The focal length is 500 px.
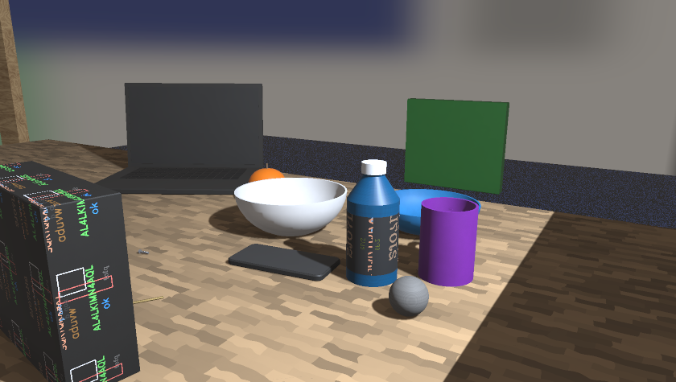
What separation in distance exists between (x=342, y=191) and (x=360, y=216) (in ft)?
0.79

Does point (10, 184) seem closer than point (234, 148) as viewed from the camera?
Yes

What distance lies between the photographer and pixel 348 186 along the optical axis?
1.10 metres

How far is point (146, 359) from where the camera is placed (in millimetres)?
457

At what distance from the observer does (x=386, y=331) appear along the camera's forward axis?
0.51 meters

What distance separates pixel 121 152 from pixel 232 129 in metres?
0.48

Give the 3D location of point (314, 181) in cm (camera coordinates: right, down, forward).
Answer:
(-4.2, -1.7, 88.1)

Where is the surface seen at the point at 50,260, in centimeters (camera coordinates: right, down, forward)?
(-21.1, 5.1, 36.6)

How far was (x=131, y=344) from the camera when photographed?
1.402ft

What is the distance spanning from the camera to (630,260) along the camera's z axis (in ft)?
2.27

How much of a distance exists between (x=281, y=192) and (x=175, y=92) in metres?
0.50

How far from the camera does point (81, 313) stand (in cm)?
39.0

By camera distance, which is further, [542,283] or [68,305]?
[542,283]

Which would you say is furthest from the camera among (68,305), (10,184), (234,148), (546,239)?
(234,148)

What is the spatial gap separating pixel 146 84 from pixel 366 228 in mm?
853

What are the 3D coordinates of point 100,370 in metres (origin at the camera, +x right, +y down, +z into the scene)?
(-0.195, 0.147, 0.410)

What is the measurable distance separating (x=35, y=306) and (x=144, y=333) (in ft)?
0.39

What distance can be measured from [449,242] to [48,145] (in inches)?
58.43

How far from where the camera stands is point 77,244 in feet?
1.24

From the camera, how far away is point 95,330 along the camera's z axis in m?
0.40

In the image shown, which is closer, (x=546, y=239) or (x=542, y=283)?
(x=542, y=283)

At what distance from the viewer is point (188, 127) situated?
1.22m

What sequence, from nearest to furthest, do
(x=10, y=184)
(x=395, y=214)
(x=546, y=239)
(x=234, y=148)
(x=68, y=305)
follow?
(x=68, y=305)
(x=10, y=184)
(x=395, y=214)
(x=546, y=239)
(x=234, y=148)
